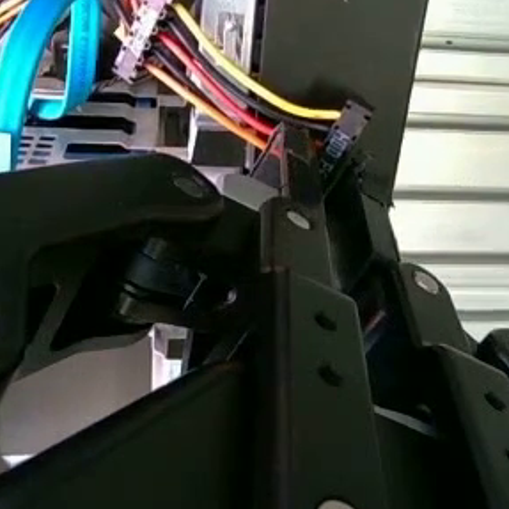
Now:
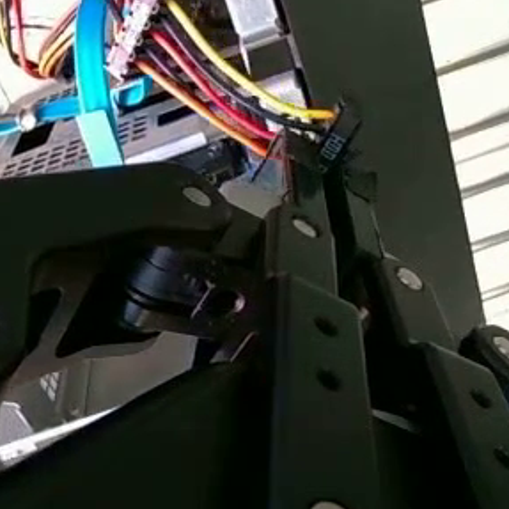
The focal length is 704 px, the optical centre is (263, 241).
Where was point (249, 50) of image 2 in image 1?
[200, 127]
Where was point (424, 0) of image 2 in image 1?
hidden
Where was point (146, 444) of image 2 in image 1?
on the gripper
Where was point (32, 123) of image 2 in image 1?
out of view
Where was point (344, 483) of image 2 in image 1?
on the gripper
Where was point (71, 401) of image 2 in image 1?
out of view
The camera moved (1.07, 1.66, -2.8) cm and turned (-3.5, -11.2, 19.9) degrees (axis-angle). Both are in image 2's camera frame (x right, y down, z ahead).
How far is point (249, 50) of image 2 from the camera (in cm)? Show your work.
Same point in image 1: (200, 127)
Lens distortion: small
With the camera's turn undone = (200, 127) rotated by (3.5, 11.2, -19.9) degrees = (292, 88)
Parallax in x = 292 - 249 = 43 px
Pixels from centre = 292 - 263 = 29 px
Depth = (focal length · move right - pixels from centre · move ahead) / parallax = (704 · 1.07 - 29 · (-2.8)) / 43 = (753.28 - (-81.2)) / 43 = 834.48 / 43 = 19.4 cm
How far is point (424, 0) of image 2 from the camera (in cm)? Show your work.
Same point in image 1: hidden, so can't triangulate
Depth ≈ 36.5 cm
